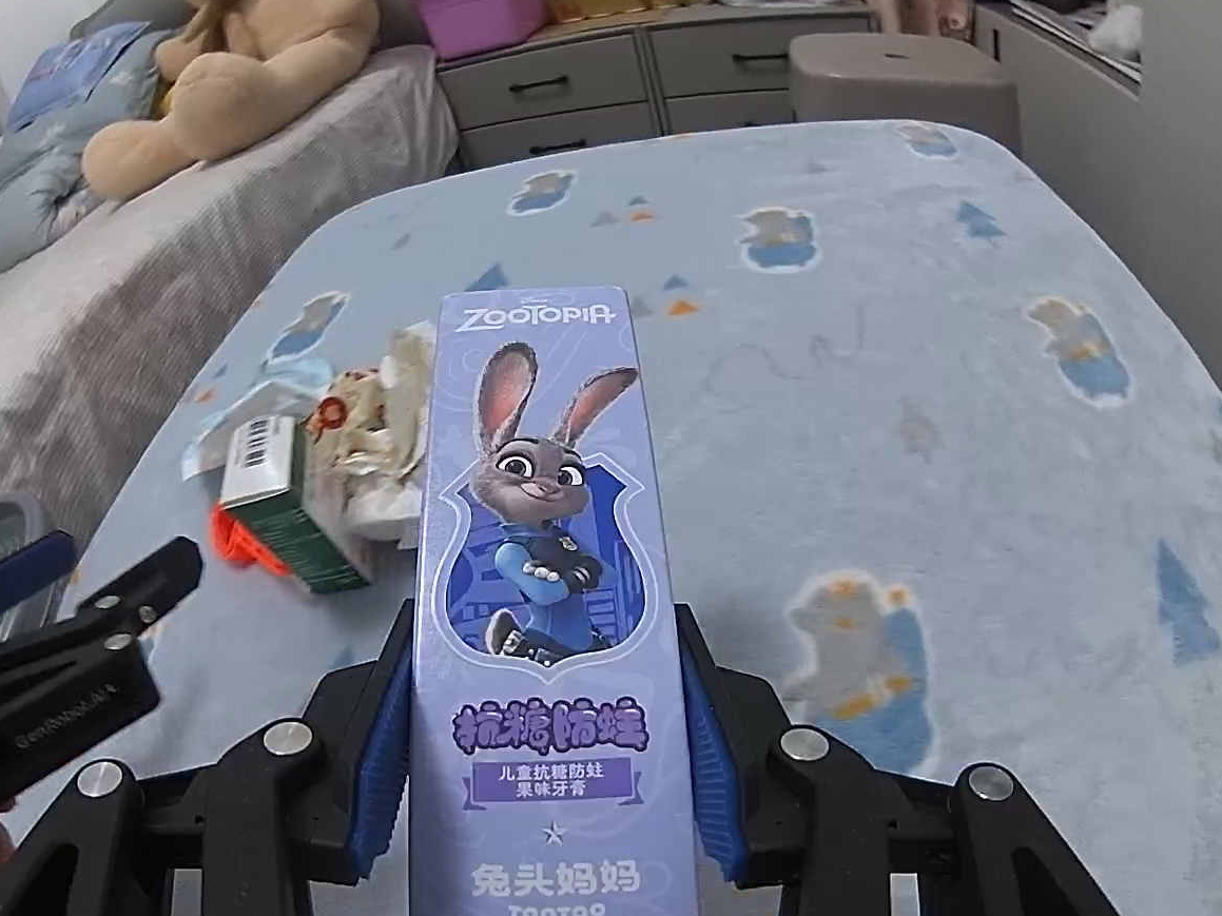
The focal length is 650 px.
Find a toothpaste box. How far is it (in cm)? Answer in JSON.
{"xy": [555, 894], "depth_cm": 7.8}
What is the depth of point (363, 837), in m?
0.067
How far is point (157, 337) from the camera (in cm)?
70.1
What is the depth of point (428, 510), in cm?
11.4
